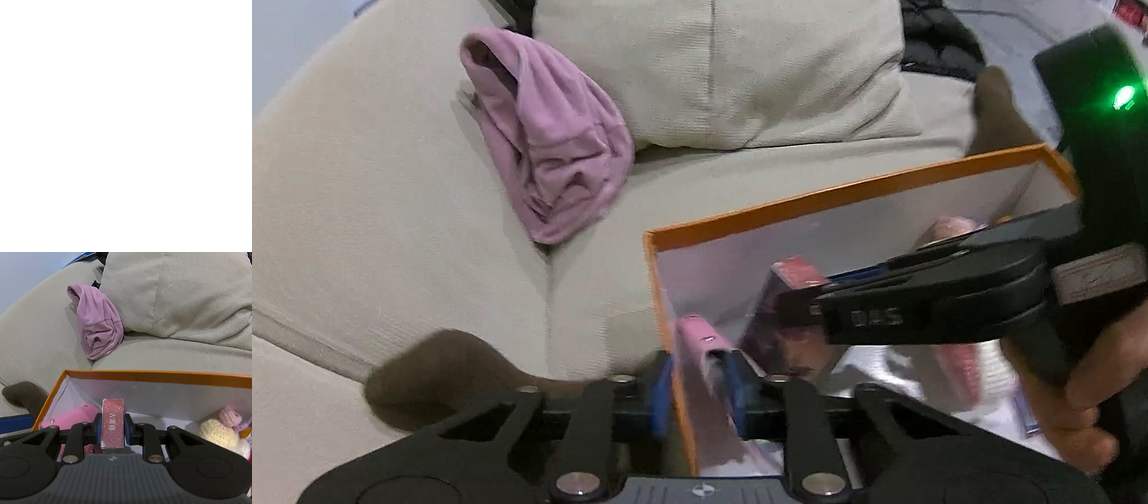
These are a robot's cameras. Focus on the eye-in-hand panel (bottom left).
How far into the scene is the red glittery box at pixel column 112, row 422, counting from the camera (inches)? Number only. 5.1
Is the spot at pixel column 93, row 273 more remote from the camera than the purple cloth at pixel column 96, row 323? yes
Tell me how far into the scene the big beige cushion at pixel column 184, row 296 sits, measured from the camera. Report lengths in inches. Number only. 9.6
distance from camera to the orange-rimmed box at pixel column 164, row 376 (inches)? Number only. 4.9
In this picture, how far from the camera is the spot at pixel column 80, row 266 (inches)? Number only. 17.6
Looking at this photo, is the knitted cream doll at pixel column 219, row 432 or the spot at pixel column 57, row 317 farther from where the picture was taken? spot at pixel column 57, row 317
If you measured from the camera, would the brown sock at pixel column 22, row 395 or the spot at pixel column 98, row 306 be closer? brown sock at pixel column 22, row 395
